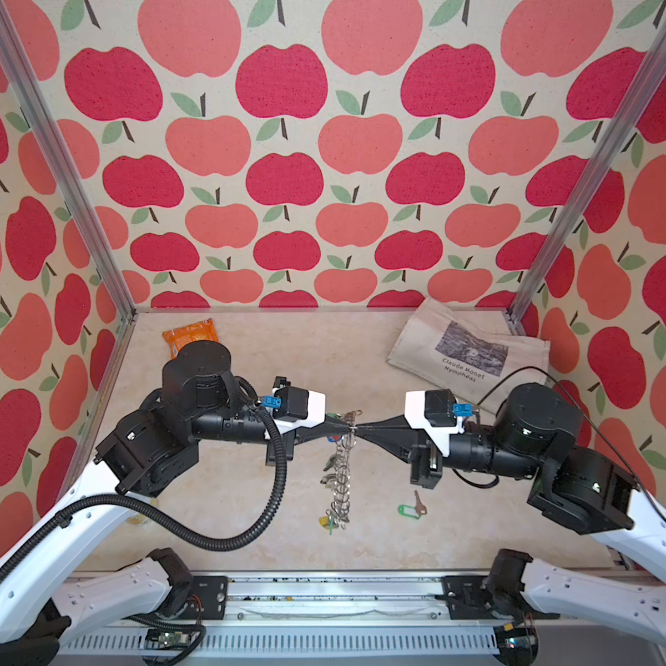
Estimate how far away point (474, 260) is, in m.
1.154
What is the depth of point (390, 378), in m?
1.086
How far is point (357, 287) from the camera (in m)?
1.225
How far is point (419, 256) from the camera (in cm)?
114.2
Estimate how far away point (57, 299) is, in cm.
93.2
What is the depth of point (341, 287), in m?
1.227
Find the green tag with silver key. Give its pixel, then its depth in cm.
(415, 511), 85.0 cm
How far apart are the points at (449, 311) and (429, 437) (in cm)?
83.3
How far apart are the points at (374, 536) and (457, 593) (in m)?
0.173
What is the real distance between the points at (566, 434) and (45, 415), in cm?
95.7
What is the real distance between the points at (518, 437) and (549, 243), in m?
0.865
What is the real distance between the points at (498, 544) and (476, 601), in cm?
13.1
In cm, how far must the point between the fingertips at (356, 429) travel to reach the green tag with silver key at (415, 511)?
44.7
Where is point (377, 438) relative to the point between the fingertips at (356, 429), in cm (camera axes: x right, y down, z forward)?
2.6, 1.2, -0.1
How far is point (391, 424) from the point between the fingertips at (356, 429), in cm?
4.7
